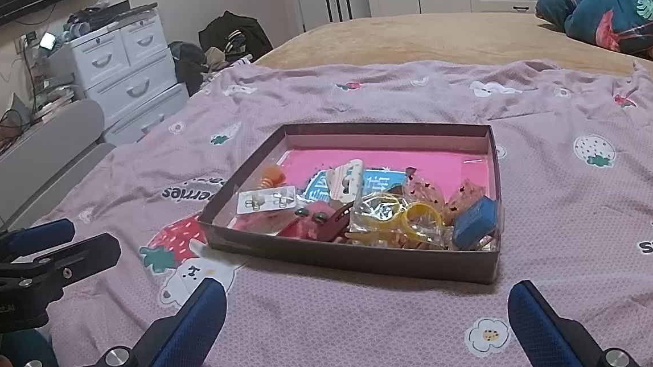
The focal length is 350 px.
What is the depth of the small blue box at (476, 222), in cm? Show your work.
Physical size ≈ 4.8 cm
Opposite edges: (452, 241), (497, 207)
Apparent size = √((497 - 452)² + (241 - 207)²) = 56 px
Distance = focal length · physical size / apparent size = 350 · 4.8 / 56 = 30.0 cm
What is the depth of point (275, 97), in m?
0.72
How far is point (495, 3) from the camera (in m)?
2.29
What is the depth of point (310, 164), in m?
0.48
